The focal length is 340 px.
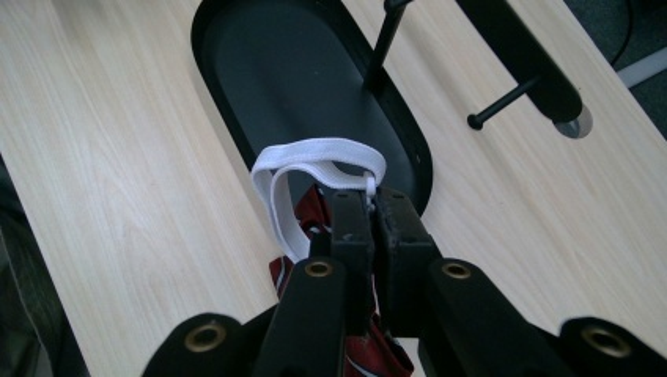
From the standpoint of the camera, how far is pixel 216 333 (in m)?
0.056

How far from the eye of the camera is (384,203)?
94 millimetres

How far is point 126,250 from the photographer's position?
11.60 inches

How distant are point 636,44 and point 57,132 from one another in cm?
169.8

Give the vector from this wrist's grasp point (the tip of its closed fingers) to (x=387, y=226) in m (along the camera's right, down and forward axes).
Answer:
(0.004, 0.003, -0.029)

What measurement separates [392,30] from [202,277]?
0.256m

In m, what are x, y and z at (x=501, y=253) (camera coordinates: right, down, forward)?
(0.162, 0.063, 0.329)

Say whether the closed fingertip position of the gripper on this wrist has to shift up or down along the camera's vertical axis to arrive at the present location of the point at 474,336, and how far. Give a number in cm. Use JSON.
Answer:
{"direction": "down", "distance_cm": 1.6}

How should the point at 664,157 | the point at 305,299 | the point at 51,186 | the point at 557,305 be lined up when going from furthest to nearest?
the point at 664,157, the point at 557,305, the point at 51,186, the point at 305,299

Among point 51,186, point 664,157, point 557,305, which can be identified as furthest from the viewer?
point 664,157

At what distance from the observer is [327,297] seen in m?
0.062

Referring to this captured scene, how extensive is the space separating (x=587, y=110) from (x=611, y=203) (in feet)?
0.345

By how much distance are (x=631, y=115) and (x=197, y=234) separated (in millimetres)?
476

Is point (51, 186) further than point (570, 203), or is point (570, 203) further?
point (570, 203)

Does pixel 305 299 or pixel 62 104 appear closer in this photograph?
pixel 305 299

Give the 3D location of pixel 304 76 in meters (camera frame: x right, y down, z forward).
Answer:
(-0.029, -0.113, 0.345)

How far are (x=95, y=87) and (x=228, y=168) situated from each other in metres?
0.151

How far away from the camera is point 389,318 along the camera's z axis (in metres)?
0.077

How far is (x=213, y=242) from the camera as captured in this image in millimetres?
304

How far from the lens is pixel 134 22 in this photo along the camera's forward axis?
0.341 metres

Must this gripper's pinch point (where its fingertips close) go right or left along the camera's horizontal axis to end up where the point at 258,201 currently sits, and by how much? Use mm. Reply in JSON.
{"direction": "left", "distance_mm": 77}

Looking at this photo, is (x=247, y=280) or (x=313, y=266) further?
(x=247, y=280)

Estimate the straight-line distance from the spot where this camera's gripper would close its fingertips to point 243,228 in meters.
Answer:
0.218

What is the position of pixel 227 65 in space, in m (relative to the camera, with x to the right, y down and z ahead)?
(-0.105, -0.123, 0.340)

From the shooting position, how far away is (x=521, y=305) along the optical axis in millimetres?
321

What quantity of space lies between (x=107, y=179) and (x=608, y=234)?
0.487 meters

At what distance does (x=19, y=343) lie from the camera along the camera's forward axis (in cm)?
33.2
